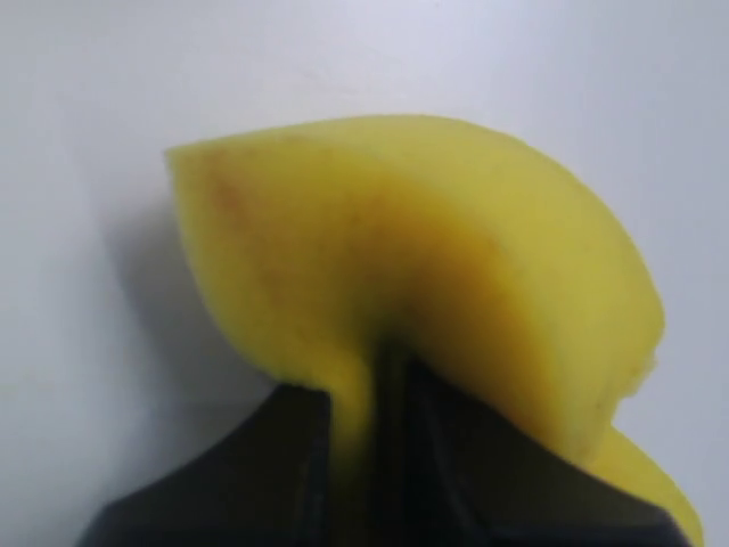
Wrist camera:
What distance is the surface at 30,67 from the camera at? About 100 mm.
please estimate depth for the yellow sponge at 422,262 104 mm, roughly.
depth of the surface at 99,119 It's 104 mm away.
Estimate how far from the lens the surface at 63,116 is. 102 mm from the camera.
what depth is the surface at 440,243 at Somewhere near 104 mm.
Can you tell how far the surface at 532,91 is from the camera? Close to 132 mm.
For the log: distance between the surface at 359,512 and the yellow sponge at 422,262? That's roughly 47 mm.
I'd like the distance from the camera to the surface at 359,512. Roughly 103 mm.
